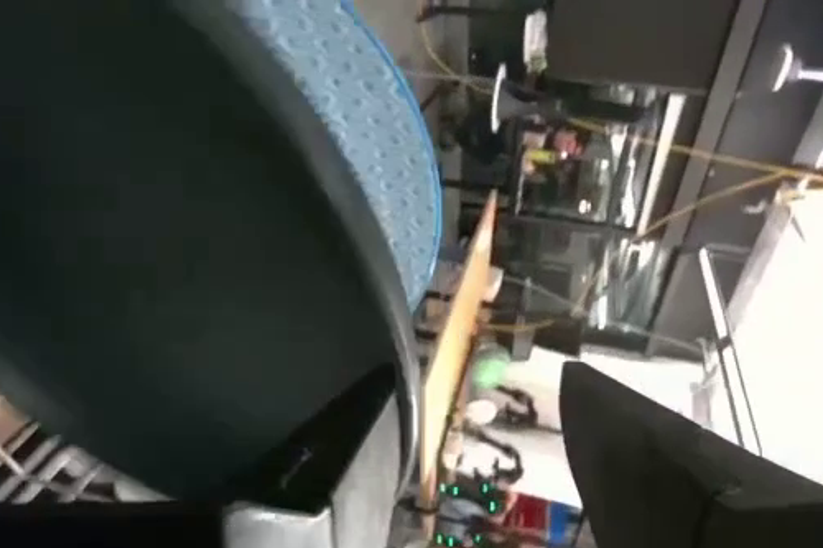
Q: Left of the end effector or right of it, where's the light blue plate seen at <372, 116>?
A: Easy: left.
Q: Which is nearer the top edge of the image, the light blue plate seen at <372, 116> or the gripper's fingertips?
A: The light blue plate seen at <372, 116> is nearer the top of the image than the gripper's fingertips.
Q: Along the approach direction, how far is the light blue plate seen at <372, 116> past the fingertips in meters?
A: About 0.085 metres.
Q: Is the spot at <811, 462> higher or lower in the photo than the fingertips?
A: In the photo, the spot at <811, 462> appears lower than the fingertips.
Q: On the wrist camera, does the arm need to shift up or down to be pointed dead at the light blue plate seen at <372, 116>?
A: Needs to go up.
